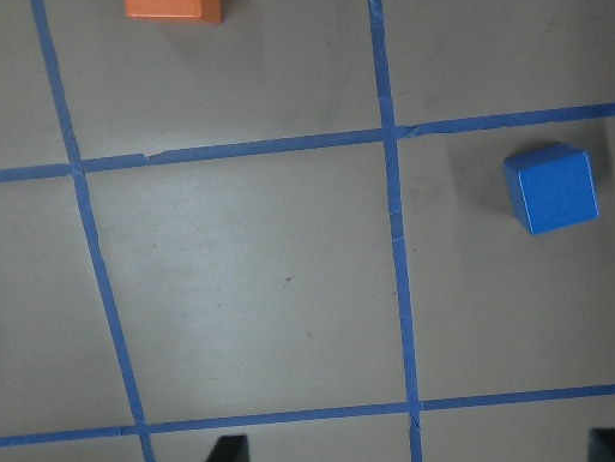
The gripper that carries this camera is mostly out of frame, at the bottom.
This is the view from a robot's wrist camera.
Operator here: in the gripper camera, should I jog up or down to aim at the blue block at (x=550, y=187)? Tell me briefly. -> Up in the wrist-cam view.
Am I to the right of the blue block at (x=550, y=187), meaning I should slide left? (Y/N) -> N
How far ahead of your fingertips is the blue block at (x=550, y=187), counting only the way the gripper faces? Use inches. Tell me briefly. -> 9.1 inches forward.
